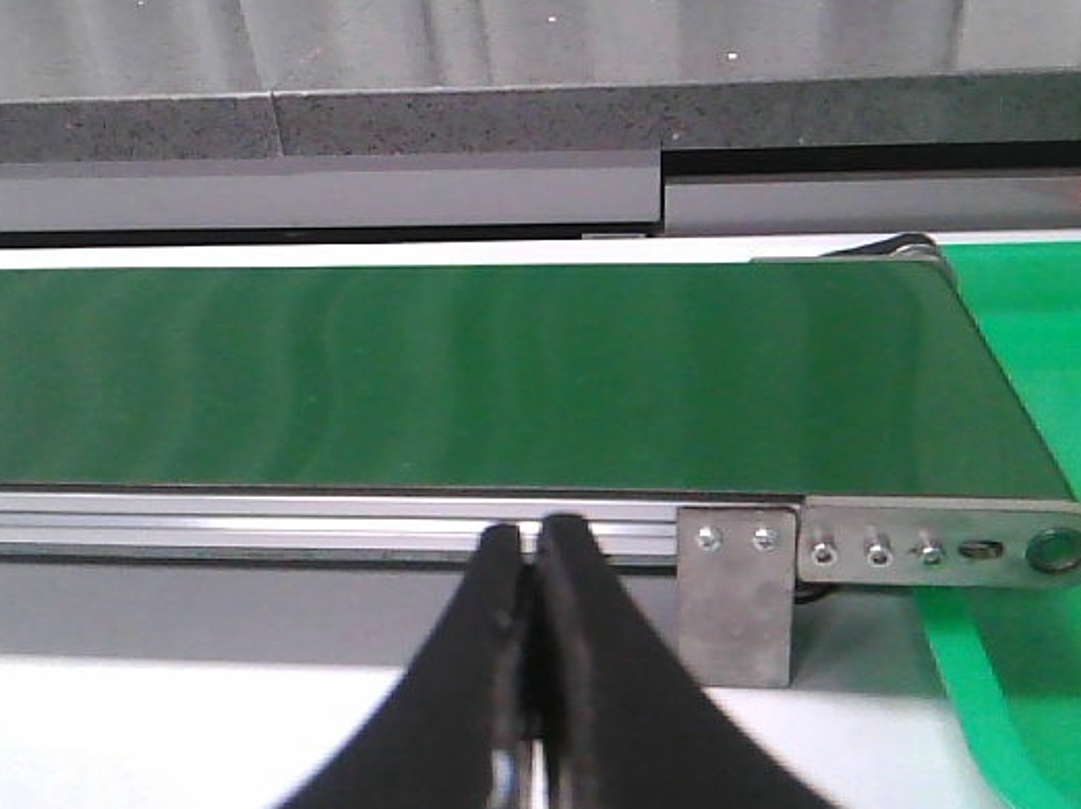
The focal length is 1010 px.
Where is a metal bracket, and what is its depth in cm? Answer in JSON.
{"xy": [732, 549], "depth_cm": 28.7}
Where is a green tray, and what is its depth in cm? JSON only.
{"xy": [1067, 683], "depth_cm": 30.2}
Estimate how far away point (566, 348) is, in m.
0.362
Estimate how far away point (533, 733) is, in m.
0.091
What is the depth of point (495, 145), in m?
0.572
